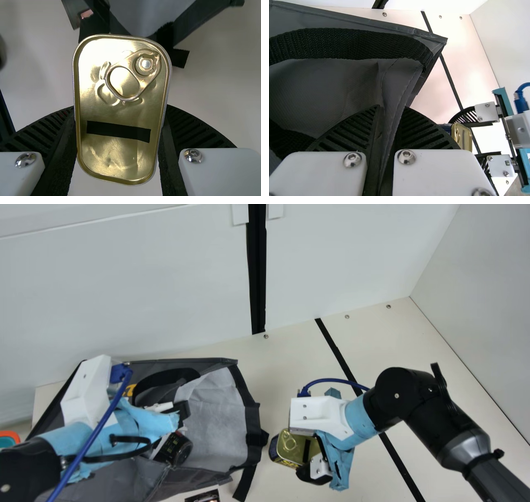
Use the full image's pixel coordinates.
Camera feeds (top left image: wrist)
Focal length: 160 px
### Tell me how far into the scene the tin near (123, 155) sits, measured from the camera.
roughly 9.8 cm

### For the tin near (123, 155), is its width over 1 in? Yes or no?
yes

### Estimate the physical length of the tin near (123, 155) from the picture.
roughly 8.9 cm

